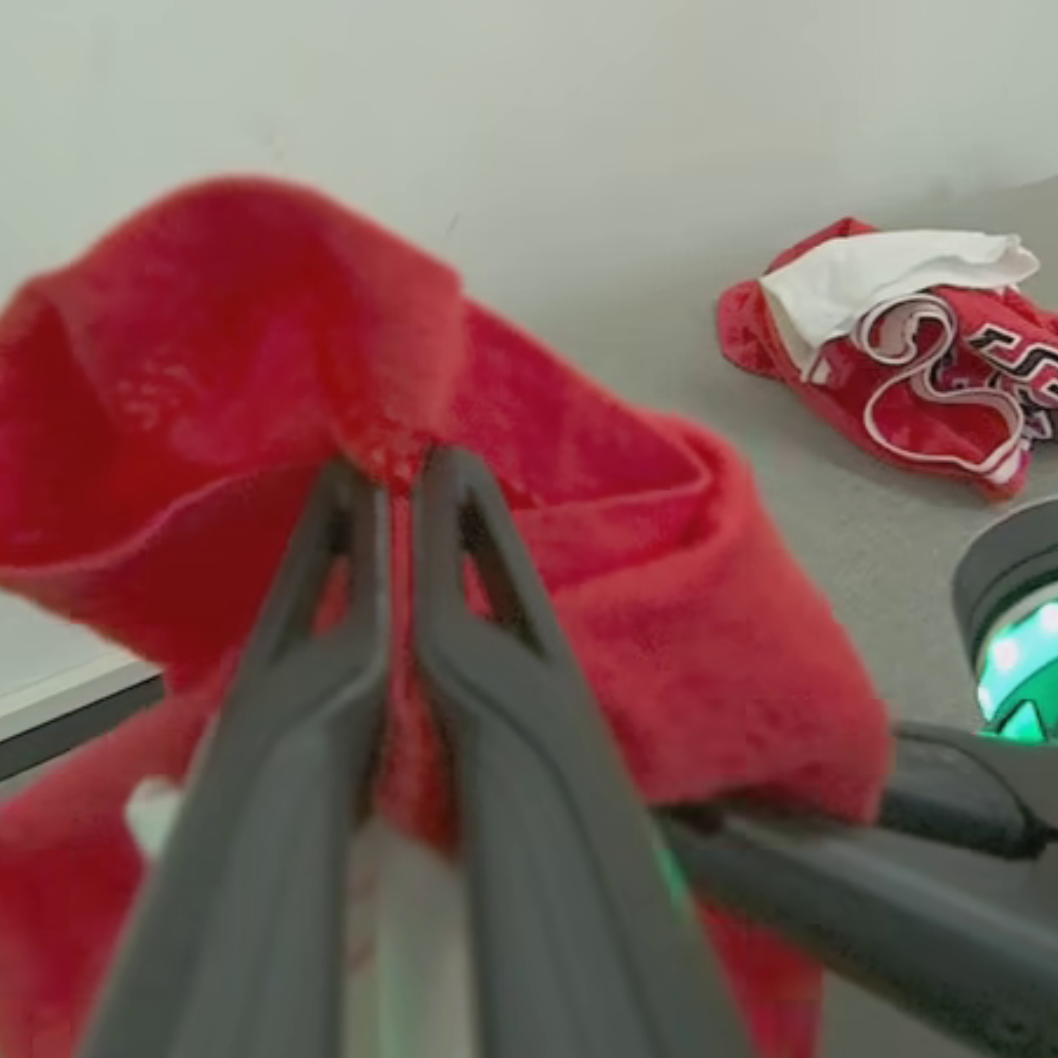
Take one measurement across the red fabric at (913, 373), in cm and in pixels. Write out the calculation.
Physical size ≈ 8.9 cm
Edge pixels: (885, 458), (941, 289)
Size in the image = √((941 - 885)² + (458 - 289)²) = 178 px
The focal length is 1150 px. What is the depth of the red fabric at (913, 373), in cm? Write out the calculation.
Depth = focal length × physical size / size in the image = 1150 × 8.9 / 178 = 57.5 cm
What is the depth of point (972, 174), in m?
1.325
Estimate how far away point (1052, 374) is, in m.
0.545
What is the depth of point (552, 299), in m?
0.931
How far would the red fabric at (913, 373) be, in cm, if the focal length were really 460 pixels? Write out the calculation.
Depth = focal length × physical size / size in the image = 460 × 8.9 / 178 = 23.0 cm
